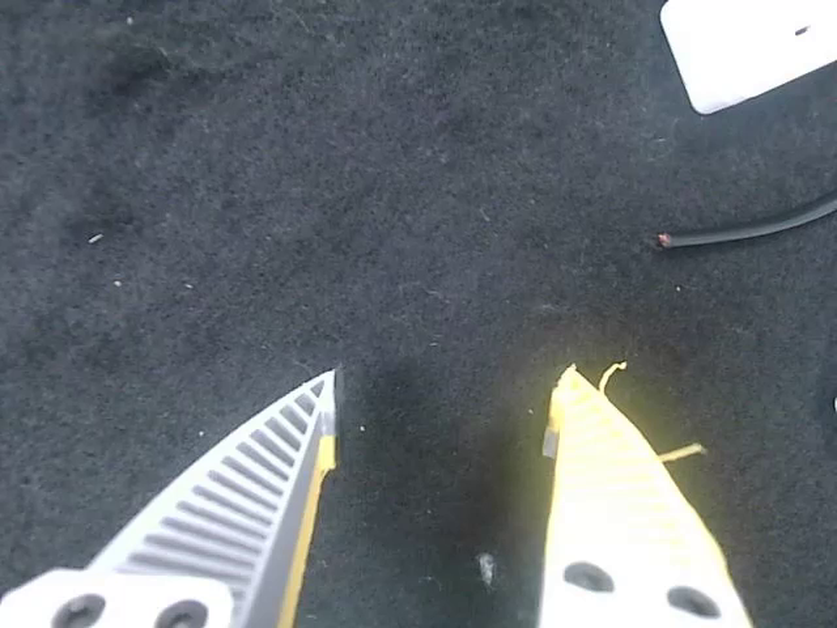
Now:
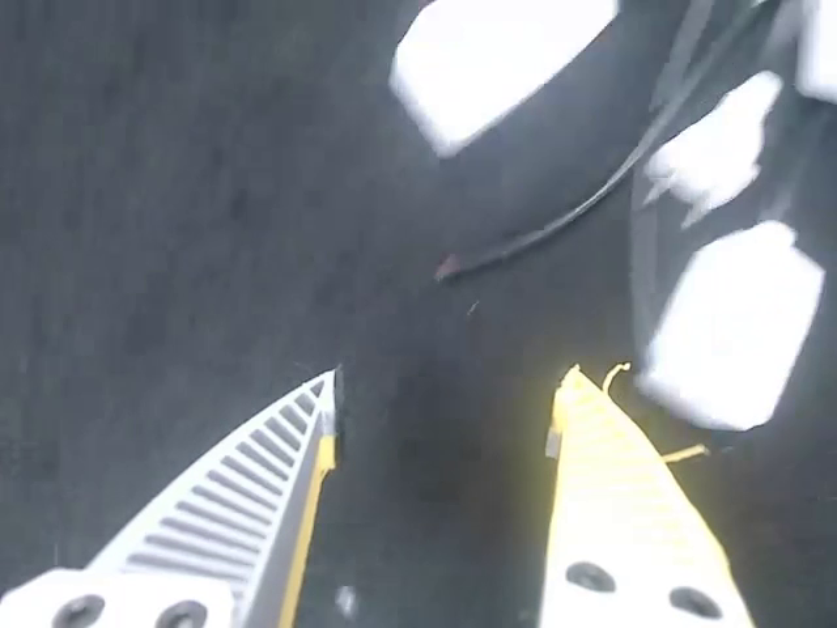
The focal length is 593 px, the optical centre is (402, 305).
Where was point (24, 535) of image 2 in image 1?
[162, 404]
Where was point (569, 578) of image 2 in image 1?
on the gripper
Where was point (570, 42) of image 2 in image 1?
out of view
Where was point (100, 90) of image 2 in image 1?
out of view
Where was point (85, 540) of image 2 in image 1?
[227, 425]
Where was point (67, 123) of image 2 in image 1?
out of view
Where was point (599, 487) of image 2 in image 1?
on the gripper
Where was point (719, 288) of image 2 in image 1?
out of view
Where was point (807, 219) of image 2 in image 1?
out of view
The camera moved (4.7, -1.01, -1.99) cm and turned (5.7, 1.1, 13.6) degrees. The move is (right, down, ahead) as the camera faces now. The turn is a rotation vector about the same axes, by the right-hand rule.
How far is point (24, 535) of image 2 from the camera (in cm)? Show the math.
Match in image 1: (162, 404)
Lens distortion: small
Corrected for the turn = (162, 404) rotated by (-5.7, -1.1, -13.6) degrees = (180, 524)
Disparity in x = 180 − 24 = 156 px
Pixels from centre = 180 − 402 = -222 px
Depth = (focal length × move right − pixels from centre × move ahead) ÷ disparity = (593 × 4.7 − (-222) × (-1.99)) ÷ 156 = (2787.1 − 441.78) ÷ 156 = 2345.32 ÷ 156 = 15.0 cm
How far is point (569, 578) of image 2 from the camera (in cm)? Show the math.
Match in image 1: it moves with the camera, so can't triangulate
Depth ≈ 7.5 cm
